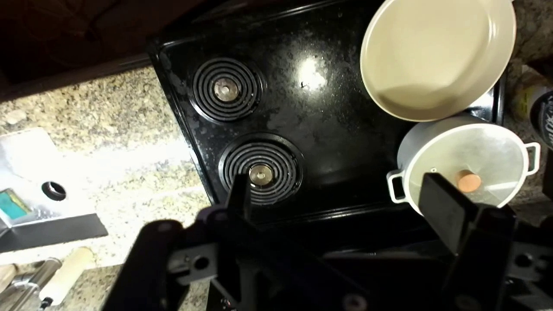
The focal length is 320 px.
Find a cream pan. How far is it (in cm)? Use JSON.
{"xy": [436, 52], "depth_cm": 66.1}
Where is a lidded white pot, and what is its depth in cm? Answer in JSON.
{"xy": [457, 151], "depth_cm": 66.5}
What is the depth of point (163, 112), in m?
0.809
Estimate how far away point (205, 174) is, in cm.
83.0
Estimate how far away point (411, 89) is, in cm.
69.4
